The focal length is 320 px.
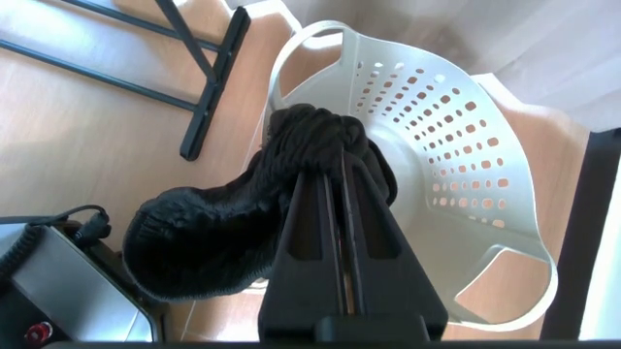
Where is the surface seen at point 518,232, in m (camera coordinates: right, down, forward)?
(0.309, 0.084, 0.470)

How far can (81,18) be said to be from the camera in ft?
2.560

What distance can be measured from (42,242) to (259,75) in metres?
0.553

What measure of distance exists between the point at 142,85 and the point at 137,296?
509mm

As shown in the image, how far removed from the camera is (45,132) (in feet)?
2.446

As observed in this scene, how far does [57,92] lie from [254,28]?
0.502 metres

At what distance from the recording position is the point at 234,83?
78.5cm

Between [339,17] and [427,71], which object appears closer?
[427,71]

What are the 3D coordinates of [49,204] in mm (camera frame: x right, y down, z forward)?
(-606, 66, 730)

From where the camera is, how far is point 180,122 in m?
0.766

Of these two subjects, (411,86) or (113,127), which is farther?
(113,127)

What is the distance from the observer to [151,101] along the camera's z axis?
767mm

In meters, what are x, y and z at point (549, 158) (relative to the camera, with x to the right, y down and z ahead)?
(0.630, -0.046, 0.833)

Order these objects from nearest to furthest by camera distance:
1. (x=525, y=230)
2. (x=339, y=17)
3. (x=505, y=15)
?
(x=525, y=230)
(x=505, y=15)
(x=339, y=17)

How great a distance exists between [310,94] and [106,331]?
494 mm

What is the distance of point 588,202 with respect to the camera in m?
0.754

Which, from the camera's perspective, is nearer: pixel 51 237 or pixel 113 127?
pixel 51 237

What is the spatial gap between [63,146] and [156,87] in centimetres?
25.7

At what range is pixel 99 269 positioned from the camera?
0.498 meters

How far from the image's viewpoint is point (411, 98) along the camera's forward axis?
0.609 m

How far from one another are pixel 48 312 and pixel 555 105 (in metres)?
1.121

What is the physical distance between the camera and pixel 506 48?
0.652m

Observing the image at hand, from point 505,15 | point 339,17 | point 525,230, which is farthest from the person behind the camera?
point 339,17
